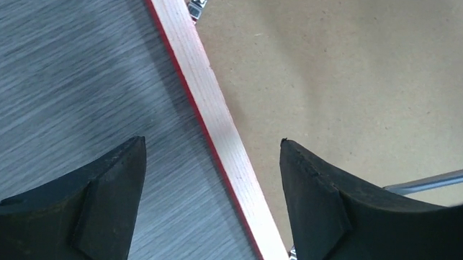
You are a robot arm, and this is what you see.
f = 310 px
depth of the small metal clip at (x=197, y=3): 0.170 m
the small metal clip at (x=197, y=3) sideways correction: left: 0.008 m
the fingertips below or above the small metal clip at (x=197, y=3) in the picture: below
